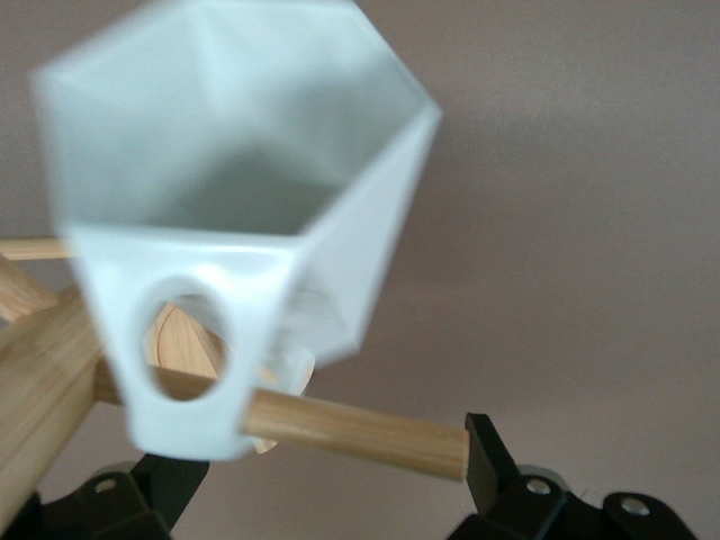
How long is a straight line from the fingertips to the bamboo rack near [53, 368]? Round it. 10 cm, roughly.
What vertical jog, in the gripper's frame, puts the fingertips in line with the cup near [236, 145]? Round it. Move the gripper 12 cm up.
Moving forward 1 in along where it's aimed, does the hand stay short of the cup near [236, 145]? Yes
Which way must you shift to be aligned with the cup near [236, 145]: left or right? Should be left.
